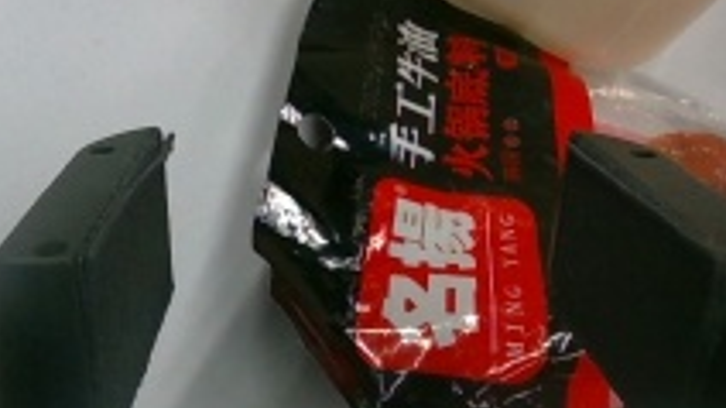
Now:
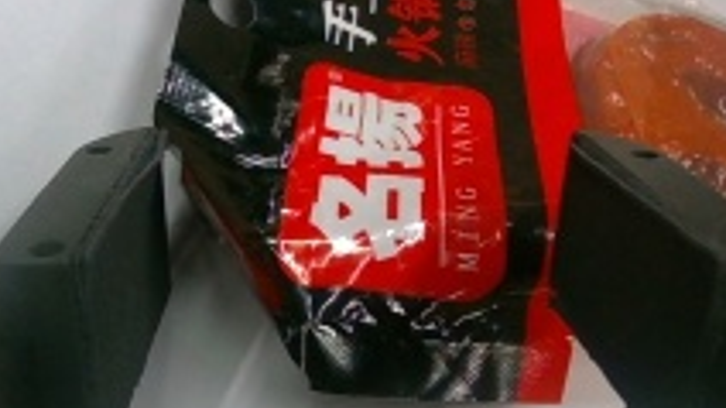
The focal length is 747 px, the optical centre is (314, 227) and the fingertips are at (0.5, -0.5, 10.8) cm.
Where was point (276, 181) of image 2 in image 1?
[352, 280]
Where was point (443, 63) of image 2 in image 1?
[492, 177]
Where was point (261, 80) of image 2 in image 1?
[341, 195]
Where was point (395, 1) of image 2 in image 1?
[450, 123]
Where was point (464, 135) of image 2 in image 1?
[510, 240]
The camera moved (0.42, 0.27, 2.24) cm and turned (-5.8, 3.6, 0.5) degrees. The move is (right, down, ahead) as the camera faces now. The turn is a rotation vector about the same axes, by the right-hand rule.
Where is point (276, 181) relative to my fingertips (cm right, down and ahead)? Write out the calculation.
Same point in image 1: (352, 280)
Lens distortion: small
Corrected for the turn = (352, 280) rotated by (5.8, -3.6, -0.5) degrees = (305, 204)
Parallax in x = 305 - 276 = 29 px
Pixels from centre = 305 - 314 = -9 px
Depth = (focal length × move right - pixels from centre × move ahead) / parallax = (747 × 0.42 - (-9) × 2.24) / 29 = (313.74 - (-20.16)) / 29 = 333.9 / 29 = 11.5 cm
Right of the camera = (x - centre x) × depth / focal length = (276 - 314) × 11.5 / 747 = -0.6 cm
Down from the camera = (y - centre y) × depth / focal length = (181 - 227) × 11.5 / 747 = -0.7 cm
Offset = (right, down, depth) - fingertips = (-0.6, -0.7, 11.5) - (0.5, -0.5, 10.8) = (-1.1, -0.2, 0.7) cm
Between the fingers? maybe
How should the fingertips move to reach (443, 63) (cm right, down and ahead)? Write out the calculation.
Same point in image 1: (492, 177)
Lens distortion: small
Corrected for the turn = (492, 177) rotated by (5.8, -3.6, -0.5) degrees = (444, 100)
Parallax in y = 100 - 63 = 37 px
Pixels from centre = 100 - 227 = -127 px
Depth = (focal length × move down - pixels from centre × move ahead) / parallax = (747 × 0.27 - (-127) × 2.24) / 37 = (201.69 - (-284.48)) / 37 = 486.17 / 37 = 13.1 cm
Right of the camera = (x - centre x) × depth / focal length = (443 - 314) × 13.1 / 747 = 2.3 cm
Down from the camera = (y - centre y) × depth / focal length = (63 - 227) × 13.1 / 747 = -2.9 cm
Offset = (right, down, depth) - fingertips = (2.3, -2.9, 13.1) - (0.5, -0.5, 10.8) = (1.8, -2.4, 2.3) cm
Between the fingers? no
